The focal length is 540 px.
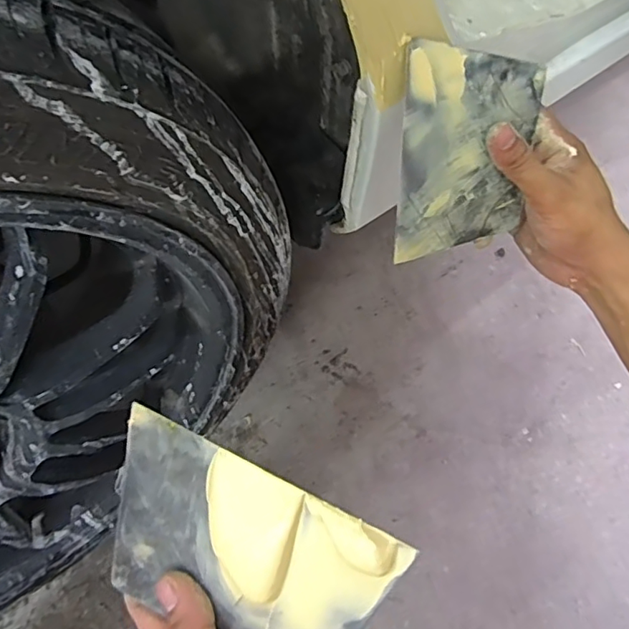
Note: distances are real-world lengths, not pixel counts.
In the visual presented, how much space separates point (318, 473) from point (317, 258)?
31.1 centimetres

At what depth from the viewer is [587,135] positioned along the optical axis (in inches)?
37.68

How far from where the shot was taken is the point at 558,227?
1.137ft

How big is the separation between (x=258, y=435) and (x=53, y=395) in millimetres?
352

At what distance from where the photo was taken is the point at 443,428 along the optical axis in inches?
27.27

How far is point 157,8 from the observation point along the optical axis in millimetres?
461

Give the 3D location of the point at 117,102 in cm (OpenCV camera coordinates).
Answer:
(-8.6, -9.3, 22.9)

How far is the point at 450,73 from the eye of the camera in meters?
0.323

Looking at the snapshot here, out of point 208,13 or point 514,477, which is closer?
point 208,13

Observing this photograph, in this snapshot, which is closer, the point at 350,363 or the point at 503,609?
the point at 503,609

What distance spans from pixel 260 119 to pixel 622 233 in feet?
1.131

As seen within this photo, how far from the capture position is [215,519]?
0.262m

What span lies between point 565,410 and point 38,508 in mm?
617

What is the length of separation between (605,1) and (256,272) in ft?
1.530

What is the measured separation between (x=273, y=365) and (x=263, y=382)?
0.091 feet

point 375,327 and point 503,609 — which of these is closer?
point 503,609

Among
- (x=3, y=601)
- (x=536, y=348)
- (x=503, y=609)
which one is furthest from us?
(x=536, y=348)

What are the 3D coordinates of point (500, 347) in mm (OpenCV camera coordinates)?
(255, 44, 746)

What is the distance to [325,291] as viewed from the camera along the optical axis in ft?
2.545

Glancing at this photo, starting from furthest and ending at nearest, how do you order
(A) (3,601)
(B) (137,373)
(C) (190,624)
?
(A) (3,601) > (B) (137,373) > (C) (190,624)

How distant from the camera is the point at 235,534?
0.258 meters

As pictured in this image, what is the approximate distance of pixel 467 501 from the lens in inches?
25.72

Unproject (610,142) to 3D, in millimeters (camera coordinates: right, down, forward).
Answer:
(535, -311, 952)
